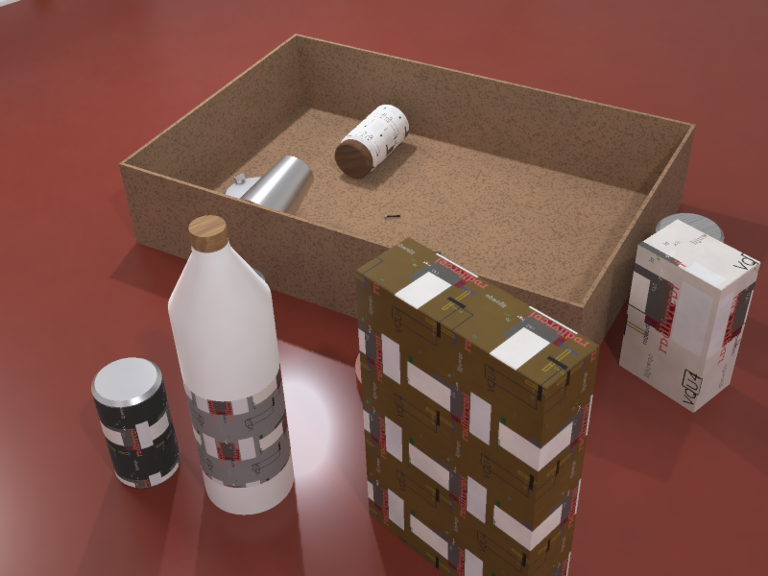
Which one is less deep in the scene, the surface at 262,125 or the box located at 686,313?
the box located at 686,313
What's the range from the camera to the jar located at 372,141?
about 141 centimeters
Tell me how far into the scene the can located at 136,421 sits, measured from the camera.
about 96 centimeters
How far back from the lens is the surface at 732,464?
about 103 centimeters
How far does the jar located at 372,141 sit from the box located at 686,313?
about 55 centimeters
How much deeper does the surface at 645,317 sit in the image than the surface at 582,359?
about 36 centimeters
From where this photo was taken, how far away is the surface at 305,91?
about 159 centimeters
